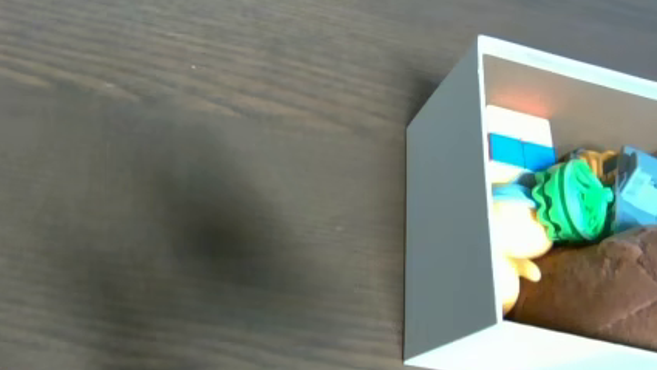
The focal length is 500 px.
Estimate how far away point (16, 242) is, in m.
0.303
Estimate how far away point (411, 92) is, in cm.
41.8
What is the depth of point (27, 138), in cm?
33.3
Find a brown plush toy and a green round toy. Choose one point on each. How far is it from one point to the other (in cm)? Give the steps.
Brown plush toy: at (645, 291), depth ≈ 25.8 cm
Green round toy: at (572, 198), depth ≈ 30.4 cm
Difference across the image ≈ 5.2 cm
Depth difference = 30.4 - 25.8 = 4.6 cm
Straight-line distance = √(difference across the image² + depth difference²) = √(5.2² + 4.6²) = 6.9 cm
